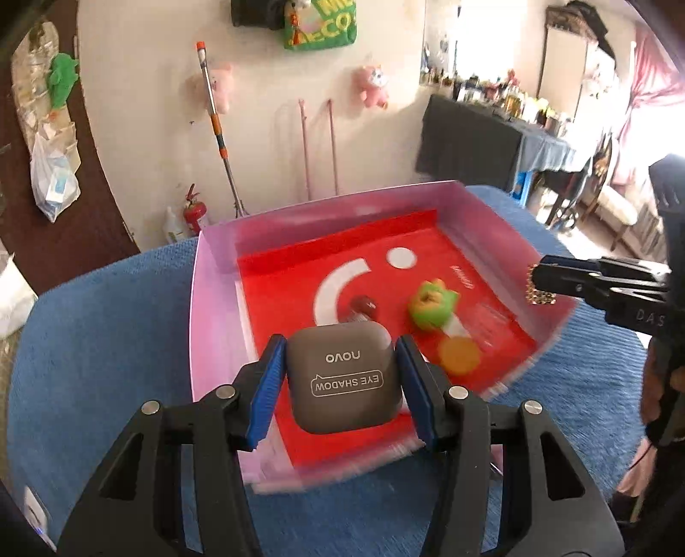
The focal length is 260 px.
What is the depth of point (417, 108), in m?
1.293
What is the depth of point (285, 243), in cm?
28.1
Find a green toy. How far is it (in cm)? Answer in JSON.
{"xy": [431, 308], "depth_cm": 21.9}
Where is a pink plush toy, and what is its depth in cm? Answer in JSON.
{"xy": [372, 80], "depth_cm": 101.7}
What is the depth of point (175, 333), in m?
0.228
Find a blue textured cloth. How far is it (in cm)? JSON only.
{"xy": [132, 352], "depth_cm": 20.7}
